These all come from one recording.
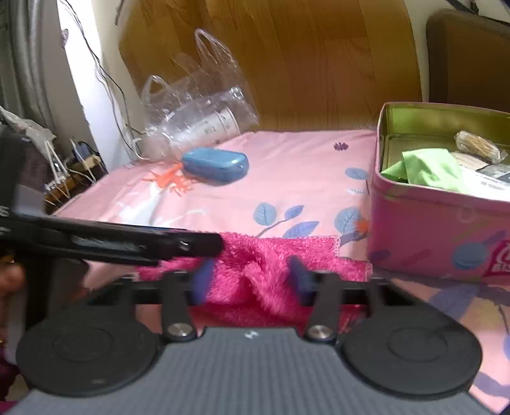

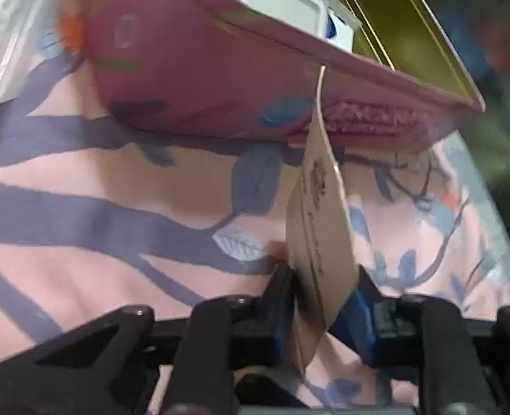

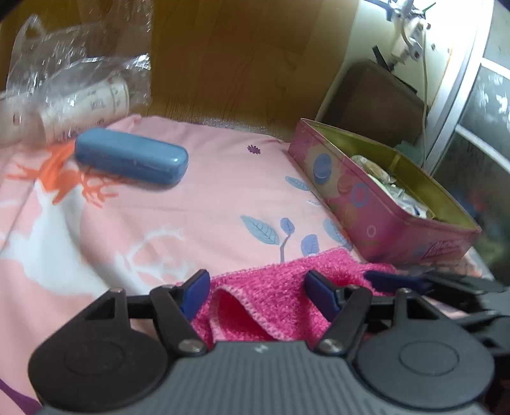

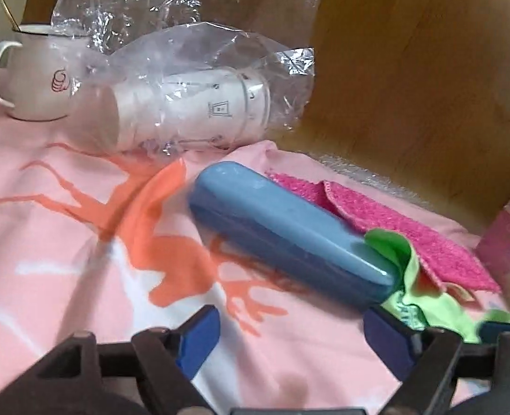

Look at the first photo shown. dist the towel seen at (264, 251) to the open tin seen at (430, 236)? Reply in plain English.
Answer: The towel seen at (264, 251) and the open tin seen at (430, 236) sit about 0.113 metres from each other.
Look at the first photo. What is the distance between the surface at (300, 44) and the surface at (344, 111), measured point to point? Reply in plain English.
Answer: The distance of the surface at (300, 44) from the surface at (344, 111) is about 0.156 metres.
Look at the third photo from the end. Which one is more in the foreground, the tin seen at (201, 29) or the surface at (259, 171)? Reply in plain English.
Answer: Of the tin seen at (201, 29) and the surface at (259, 171), the camera is closer to the tin seen at (201, 29).
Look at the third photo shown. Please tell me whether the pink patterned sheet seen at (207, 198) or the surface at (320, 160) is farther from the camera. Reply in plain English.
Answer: In terms of distance to the camera, between the pink patterned sheet seen at (207, 198) and the surface at (320, 160) the larger belongs to the surface at (320, 160).
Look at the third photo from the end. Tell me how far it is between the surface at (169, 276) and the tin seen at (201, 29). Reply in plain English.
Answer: The Euclidean distance from the surface at (169, 276) to the tin seen at (201, 29) measures 0.084 metres.
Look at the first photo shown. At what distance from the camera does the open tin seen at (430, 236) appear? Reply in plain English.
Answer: By my estimate, the open tin seen at (430, 236) is 0.124 metres from the camera.
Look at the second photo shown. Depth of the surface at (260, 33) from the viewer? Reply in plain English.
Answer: The camera sees the surface at (260, 33) at a depth of 0.147 metres.
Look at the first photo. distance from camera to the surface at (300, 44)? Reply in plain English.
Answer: Measured from the camera, the surface at (300, 44) is 0.365 metres away.
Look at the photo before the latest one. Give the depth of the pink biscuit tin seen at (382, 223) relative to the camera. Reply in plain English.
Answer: The distance between the lens and the pink biscuit tin seen at (382, 223) is 0.211 metres.
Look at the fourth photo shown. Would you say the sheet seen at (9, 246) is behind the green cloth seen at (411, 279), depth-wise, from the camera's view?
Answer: no
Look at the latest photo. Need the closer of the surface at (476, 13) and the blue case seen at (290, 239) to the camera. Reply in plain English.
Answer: For the surface at (476, 13) versus the blue case seen at (290, 239), closer to the camera is the blue case seen at (290, 239).
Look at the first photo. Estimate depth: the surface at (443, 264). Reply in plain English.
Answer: The distance from the camera to the surface at (443, 264) is 0.127 metres.
